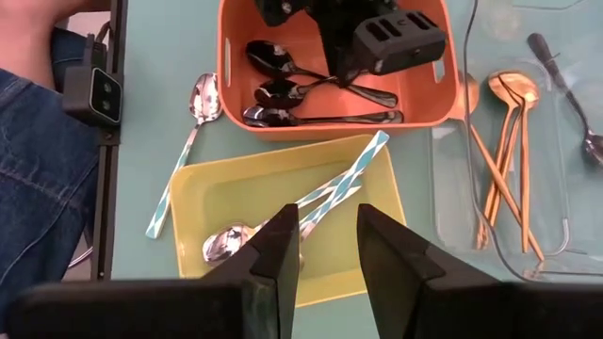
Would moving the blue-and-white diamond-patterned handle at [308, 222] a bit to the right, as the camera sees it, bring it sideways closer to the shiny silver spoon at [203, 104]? no
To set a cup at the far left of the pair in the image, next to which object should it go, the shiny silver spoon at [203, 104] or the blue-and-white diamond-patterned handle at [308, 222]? the shiny silver spoon
